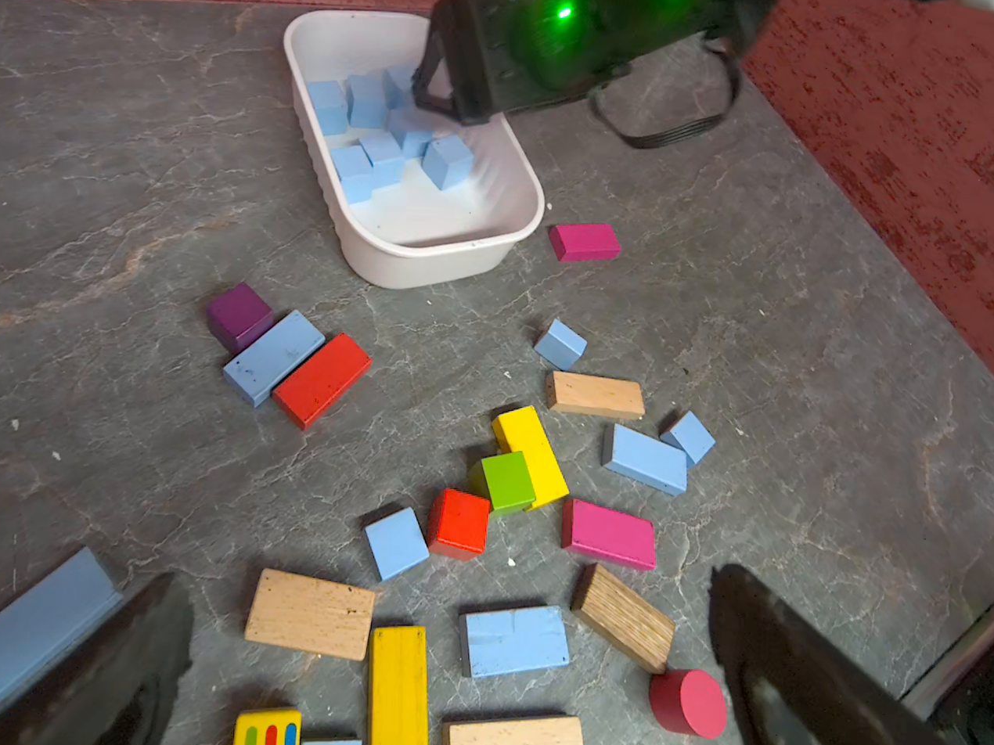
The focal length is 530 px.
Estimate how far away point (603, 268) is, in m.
0.490
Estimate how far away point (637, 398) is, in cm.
41.0
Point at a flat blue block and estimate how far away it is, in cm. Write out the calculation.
Position in the image: (513, 638)
Edge pixels: (466, 647), (566, 633)
Size in the image = √((566 - 466)² + (647 - 633)²) = 101 px
Actual size ≈ 6.0 cm
Distance = focal length × actual size / size in the image = 530 × 6.0 / 101 = 31.5 cm
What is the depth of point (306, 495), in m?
0.319
